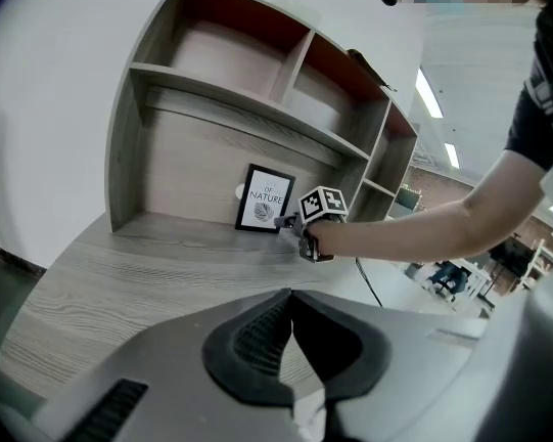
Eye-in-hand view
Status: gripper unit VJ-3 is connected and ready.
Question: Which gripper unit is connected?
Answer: The connected gripper unit is VJ-3.

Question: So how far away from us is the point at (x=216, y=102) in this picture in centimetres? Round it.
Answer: 31 centimeters

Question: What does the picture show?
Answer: A person's arm with a cube-marked device reaches toward a black-framed sign on a wooden desk with shelves, seen from above a gripper.

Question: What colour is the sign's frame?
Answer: Black

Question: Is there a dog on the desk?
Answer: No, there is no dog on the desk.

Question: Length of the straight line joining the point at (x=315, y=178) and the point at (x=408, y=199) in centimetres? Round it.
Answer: 248 centimeters

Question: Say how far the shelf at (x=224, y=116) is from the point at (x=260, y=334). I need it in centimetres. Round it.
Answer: 44 centimeters

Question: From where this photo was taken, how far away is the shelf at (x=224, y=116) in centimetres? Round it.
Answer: 34 centimeters

